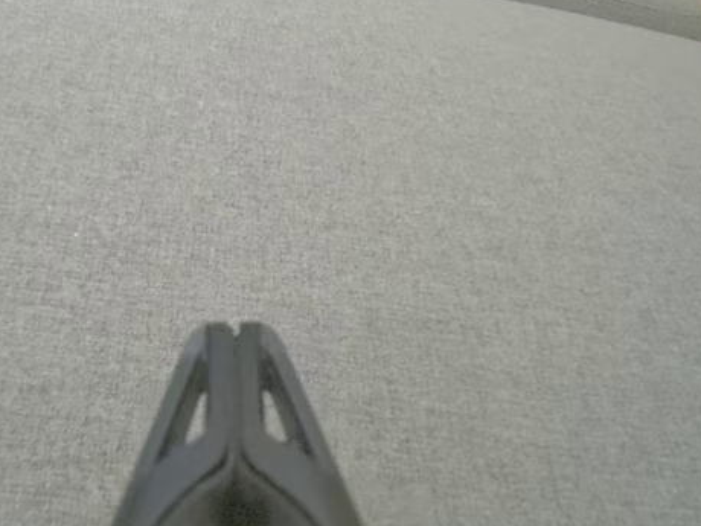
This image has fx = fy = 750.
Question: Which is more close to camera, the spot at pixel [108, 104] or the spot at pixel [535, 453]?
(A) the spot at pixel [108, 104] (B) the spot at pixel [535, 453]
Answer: B

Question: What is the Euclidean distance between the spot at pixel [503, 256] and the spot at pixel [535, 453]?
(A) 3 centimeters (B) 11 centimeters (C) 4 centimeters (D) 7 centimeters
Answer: D

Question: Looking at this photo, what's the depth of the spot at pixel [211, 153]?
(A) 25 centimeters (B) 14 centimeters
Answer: A

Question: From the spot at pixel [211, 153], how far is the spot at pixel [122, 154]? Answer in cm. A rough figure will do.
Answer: 3 centimeters.

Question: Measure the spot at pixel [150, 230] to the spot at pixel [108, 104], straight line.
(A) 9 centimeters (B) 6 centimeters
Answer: B

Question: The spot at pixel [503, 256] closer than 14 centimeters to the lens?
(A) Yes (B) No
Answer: B

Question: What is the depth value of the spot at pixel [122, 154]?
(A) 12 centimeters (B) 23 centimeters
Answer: B

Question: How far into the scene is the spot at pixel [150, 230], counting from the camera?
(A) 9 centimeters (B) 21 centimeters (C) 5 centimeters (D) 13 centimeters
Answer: B

